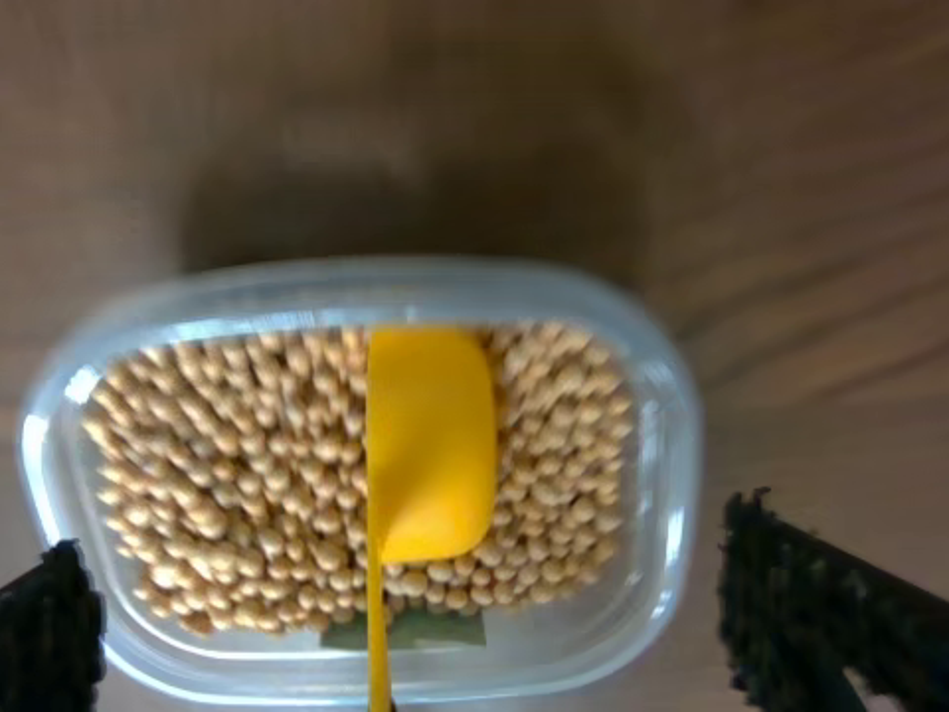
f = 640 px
For alignment with the beans, what lateral step should the arm take? Round it.
5 cm left
Does reaching the bright yellow scoop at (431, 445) mean moving the hand left or right?
right
The beans: still ahead of the fingertips after they advance 10 cm in the direction they face? Return a boolean.
false
